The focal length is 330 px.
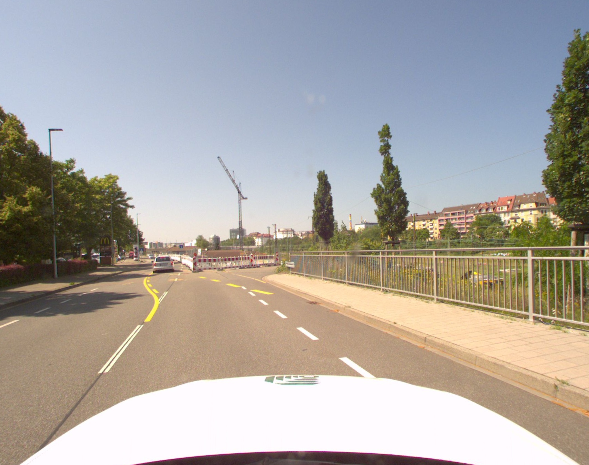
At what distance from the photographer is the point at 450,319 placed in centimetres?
625

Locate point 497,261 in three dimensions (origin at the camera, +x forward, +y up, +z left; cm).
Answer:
(660, -58, -398)

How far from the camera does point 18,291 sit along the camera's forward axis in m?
14.8

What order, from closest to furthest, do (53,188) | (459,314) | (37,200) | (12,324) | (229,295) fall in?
(459,314)
(12,324)
(229,295)
(37,200)
(53,188)

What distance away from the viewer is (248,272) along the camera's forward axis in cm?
2368

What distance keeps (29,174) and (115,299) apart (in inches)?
627

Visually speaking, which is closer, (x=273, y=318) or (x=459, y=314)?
(x=459, y=314)

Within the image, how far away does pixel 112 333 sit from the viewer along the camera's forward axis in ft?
21.2

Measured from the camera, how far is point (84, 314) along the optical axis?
28.4 feet

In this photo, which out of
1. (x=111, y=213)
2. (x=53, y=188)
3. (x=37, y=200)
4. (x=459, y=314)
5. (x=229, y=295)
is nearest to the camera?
(x=459, y=314)

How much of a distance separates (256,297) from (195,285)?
5339mm

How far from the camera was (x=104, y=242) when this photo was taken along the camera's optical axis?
4834 centimetres

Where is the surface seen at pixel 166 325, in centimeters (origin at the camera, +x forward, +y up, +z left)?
(716, -202, 282)

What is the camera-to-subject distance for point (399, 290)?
9.73 m

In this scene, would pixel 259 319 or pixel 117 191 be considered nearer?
pixel 259 319

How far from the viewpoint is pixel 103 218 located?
48320 mm

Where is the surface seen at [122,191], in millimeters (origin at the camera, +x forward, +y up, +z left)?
(51620, 6189, 26828)

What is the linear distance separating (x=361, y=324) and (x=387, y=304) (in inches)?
66.9

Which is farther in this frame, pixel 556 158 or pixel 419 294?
pixel 419 294

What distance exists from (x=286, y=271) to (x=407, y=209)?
9.40m

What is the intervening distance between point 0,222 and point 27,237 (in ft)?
4.92

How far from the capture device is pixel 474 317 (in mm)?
6297

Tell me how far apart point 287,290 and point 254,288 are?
5.64 feet
